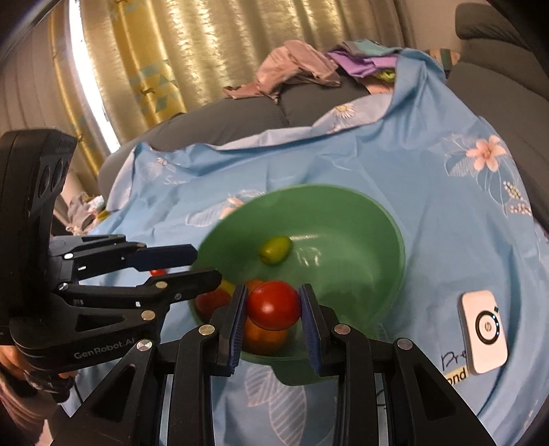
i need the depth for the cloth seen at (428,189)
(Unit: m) 0.31 m
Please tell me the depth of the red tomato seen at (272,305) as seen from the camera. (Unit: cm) 10 cm
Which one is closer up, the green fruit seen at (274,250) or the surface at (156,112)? the green fruit seen at (274,250)
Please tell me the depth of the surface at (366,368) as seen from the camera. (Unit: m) 0.05 m
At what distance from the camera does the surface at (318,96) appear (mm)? 504 mm
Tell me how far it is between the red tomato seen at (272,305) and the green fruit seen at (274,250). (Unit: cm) 16 cm
